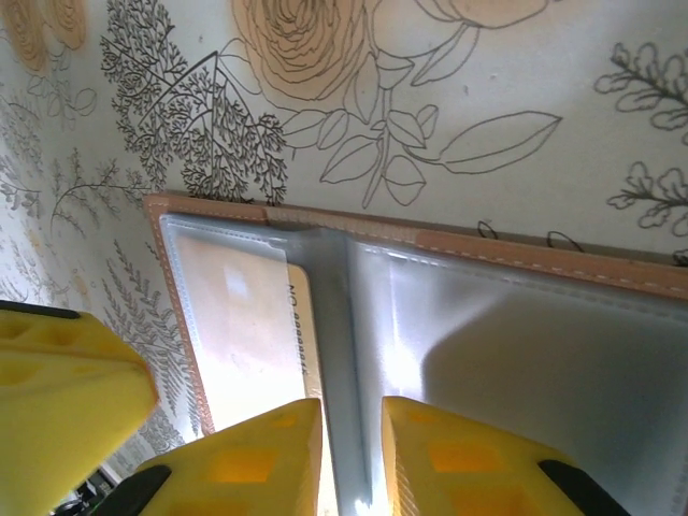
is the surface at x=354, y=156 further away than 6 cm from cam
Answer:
Yes.
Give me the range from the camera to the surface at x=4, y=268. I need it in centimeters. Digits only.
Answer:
33.5
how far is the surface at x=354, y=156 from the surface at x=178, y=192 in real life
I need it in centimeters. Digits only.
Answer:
7.3
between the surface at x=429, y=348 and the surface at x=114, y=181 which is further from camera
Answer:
surface at x=114, y=181
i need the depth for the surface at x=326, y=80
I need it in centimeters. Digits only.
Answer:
8.6
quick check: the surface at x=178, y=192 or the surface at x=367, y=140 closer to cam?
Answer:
surface at x=367, y=140
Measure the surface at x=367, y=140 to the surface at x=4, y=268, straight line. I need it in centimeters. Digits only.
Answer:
37.7
